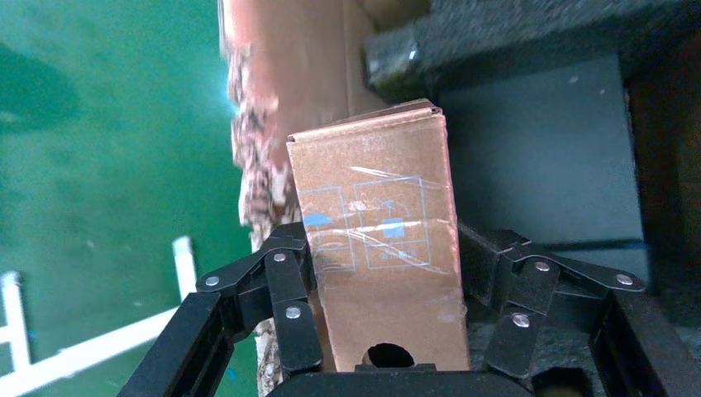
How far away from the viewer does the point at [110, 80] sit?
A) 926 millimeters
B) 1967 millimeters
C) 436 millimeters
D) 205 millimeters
C)
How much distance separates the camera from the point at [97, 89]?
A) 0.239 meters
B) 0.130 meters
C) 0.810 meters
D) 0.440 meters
D)
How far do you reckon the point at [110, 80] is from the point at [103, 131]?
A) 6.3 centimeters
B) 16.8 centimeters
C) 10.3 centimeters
A)
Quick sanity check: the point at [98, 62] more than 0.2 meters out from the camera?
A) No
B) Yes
B)
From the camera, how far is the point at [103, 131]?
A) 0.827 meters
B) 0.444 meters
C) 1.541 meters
B)
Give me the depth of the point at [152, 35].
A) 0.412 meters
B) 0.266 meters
A)
